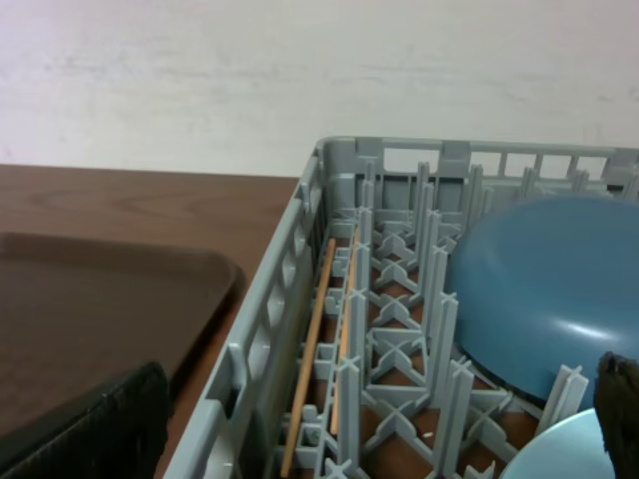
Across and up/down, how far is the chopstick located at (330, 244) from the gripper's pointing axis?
Go 44 millimetres left and 115 millimetres down.
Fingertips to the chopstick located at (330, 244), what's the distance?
343 millimetres away.
